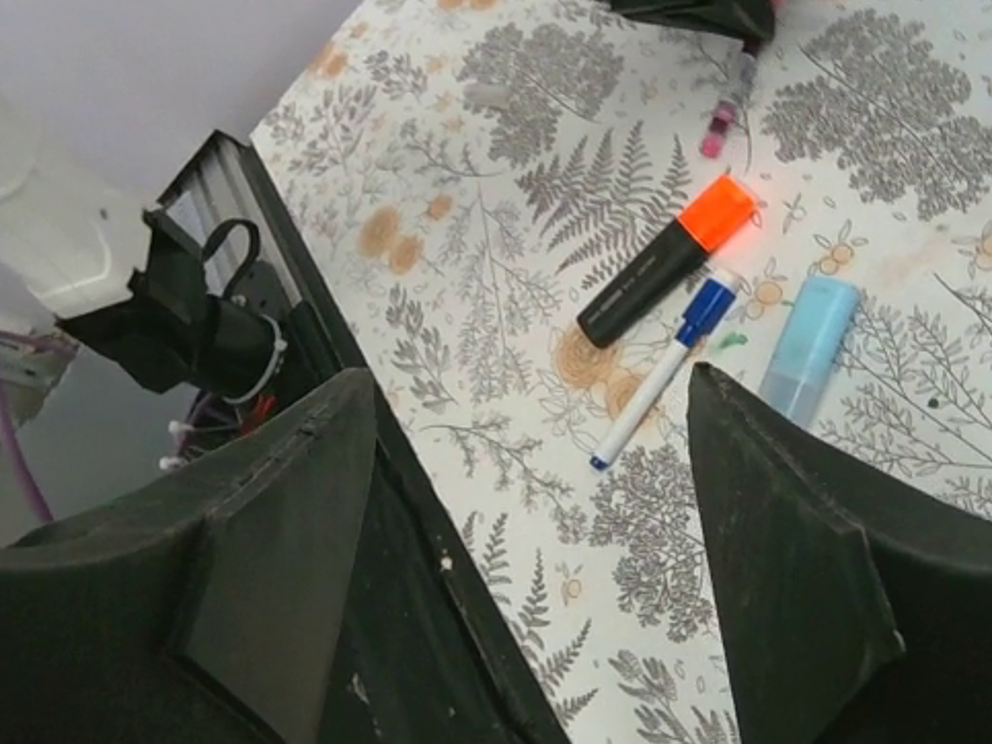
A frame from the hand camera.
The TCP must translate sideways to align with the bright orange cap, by 8.5 cm right.
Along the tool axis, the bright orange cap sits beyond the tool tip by 19.3 cm.
